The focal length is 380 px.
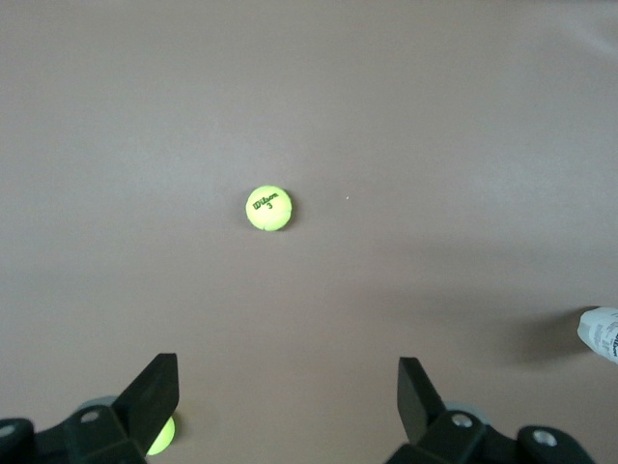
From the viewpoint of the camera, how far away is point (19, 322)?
0.65m

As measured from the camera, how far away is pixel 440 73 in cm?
57.9

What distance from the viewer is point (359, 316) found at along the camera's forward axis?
0.62m

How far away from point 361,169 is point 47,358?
0.63 meters

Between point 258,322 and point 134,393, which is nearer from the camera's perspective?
point 134,393

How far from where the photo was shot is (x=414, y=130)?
1.930 ft

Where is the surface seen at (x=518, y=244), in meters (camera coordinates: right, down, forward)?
(0.329, 0.013, 0.595)

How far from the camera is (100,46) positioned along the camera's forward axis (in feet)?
1.97

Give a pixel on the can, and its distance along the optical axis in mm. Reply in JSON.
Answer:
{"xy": [600, 333], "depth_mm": 549}

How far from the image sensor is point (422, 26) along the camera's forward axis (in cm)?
57.5

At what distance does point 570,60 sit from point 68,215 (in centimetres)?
84.3

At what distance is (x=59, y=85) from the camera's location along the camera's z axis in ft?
2.00

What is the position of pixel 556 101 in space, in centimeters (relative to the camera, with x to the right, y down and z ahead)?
(37.9, -20.8, 57.4)

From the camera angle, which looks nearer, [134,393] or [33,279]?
[134,393]

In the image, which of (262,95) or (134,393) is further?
(262,95)

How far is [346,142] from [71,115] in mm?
454

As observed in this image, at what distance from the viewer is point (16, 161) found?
0.62 m

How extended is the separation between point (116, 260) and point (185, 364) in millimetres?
213
